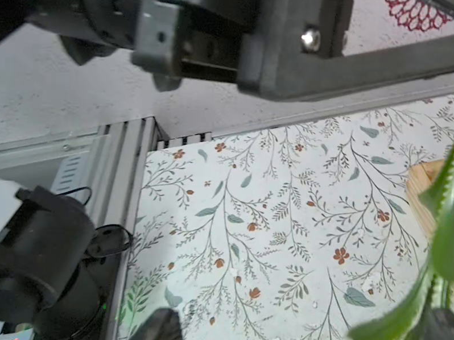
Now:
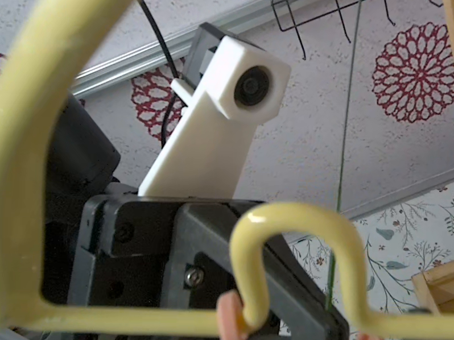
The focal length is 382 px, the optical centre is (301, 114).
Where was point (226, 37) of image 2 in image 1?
moved
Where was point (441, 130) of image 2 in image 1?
hidden
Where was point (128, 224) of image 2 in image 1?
moved
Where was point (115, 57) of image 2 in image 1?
out of view
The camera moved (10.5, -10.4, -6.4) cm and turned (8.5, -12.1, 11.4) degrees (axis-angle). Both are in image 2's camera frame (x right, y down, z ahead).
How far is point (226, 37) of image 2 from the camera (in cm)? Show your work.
Match in image 1: it moved, so can't triangulate
Estimated depth ≈ 17.7 cm
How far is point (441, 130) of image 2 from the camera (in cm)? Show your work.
Match in image 1: hidden, so can't triangulate
Estimated depth ≈ 71.1 cm
